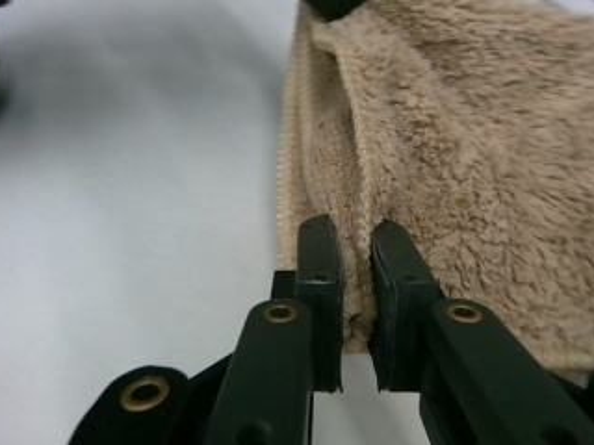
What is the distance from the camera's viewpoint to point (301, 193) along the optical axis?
12.6cm

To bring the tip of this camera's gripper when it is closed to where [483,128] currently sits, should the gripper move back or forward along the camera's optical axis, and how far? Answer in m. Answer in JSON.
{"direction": "forward", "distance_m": 0.019}

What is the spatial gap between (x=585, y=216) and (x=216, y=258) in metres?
0.124

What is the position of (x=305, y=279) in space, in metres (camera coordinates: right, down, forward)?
(0.002, 0.011, 0.075)

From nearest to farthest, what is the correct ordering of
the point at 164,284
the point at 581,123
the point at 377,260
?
the point at 377,260, the point at 581,123, the point at 164,284

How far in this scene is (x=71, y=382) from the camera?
0.143m

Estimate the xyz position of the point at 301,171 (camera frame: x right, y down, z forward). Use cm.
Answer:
(0.2, -1.6, 12.6)

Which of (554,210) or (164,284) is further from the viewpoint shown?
(164,284)

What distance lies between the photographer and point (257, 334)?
0.063 meters

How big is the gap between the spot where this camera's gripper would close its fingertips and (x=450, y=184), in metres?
0.037

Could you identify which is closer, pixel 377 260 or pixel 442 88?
pixel 377 260

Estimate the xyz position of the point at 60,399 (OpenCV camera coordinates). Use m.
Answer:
(-0.081, 0.061, 0.141)

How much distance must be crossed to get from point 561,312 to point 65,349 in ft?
0.525

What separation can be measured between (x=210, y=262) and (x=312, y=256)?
85 millimetres

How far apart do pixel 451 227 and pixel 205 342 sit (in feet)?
0.305

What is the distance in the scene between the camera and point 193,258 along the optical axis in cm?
16.1

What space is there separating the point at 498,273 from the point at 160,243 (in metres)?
0.125

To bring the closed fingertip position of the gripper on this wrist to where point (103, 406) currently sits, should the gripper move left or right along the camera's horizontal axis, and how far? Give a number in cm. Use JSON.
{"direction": "left", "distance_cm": 3.8}

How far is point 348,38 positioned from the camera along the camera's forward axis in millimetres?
138

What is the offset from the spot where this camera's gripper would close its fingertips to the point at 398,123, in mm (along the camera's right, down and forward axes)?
(19, -38, 14)

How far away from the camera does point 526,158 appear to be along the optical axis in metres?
0.124

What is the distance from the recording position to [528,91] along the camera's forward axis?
5.45 inches

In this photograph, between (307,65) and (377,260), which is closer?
(377,260)

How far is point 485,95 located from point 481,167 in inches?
1.36

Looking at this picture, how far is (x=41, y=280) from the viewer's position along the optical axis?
163mm

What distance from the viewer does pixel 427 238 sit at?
4.39 inches

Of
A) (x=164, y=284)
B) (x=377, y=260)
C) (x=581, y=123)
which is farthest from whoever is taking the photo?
(x=164, y=284)
